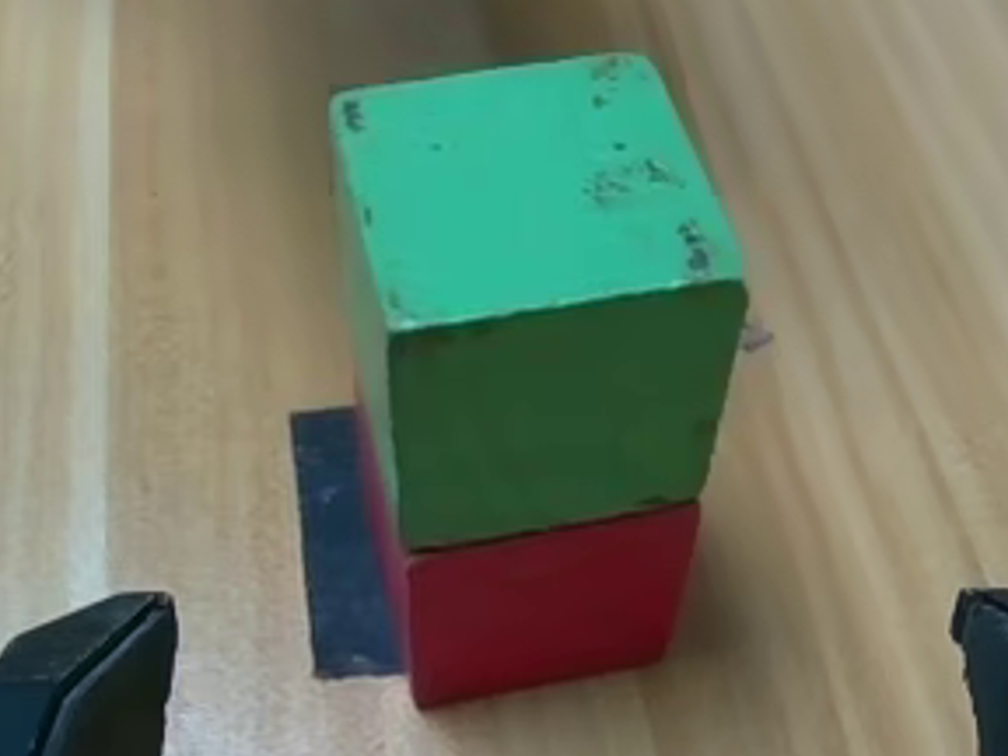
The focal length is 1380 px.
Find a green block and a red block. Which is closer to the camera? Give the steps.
Green block: at (537, 239), depth ~ 15.1 cm
Red block: at (575, 603), depth ~ 19.2 cm
Comparison: 15.1 < 19.2
Answer: green block
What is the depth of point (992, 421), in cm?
23.6
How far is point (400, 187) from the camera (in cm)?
15.6
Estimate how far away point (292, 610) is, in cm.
21.7
